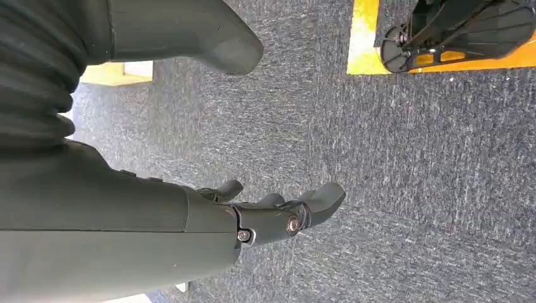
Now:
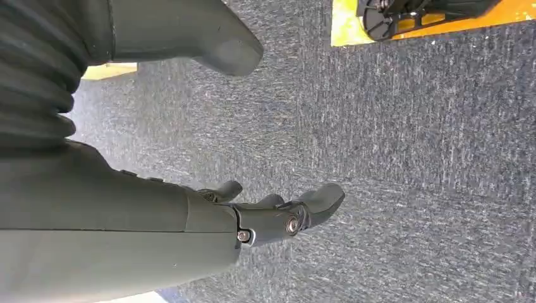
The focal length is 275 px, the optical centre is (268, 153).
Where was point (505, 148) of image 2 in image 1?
[524, 193]
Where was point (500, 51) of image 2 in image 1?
[522, 94]
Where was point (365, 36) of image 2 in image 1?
[381, 67]
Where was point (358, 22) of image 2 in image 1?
[375, 53]
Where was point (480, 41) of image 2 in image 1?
[500, 82]
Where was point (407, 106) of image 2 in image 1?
[421, 141]
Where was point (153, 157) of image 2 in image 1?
[161, 167]
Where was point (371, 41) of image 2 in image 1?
[388, 72]
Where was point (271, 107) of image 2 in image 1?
[282, 129]
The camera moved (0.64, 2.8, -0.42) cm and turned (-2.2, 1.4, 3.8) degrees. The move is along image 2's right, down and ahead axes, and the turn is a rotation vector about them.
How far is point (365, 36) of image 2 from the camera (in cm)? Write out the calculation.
Match in image 1: (381, 67)
Lens distortion: small
Without the rotation = (381, 67) rotated by (2.2, -1.4, -3.8) degrees = (368, 49)
Shift in y = 49 - 36 = 13 px
Pixels from centre = 49 - 153 = -104 px
Depth = (focal length × move down - pixels from centre × move ahead) / shift = (275 × 2.8 - (-104) × (-0.42)) / 13 = (770 - 43.68) / 13 = 726.32 / 13 = 55.9 cm
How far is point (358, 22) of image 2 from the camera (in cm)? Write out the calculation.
Match in image 1: (375, 53)
Lens distortion: small
Without the rotation = (375, 53) rotated by (2.2, -1.4, -3.8) degrees = (362, 35)
Shift in y = 35 - 22 = 13 px
Pixels from centre = 35 - 153 = -118 px
Depth = (focal length × move down - pixels from centre × move ahead) / shift = (275 × 2.8 - (-118) × (-0.42)) / 13 = (770 - 49.56) / 13 = 720.44 / 13 = 55.4 cm
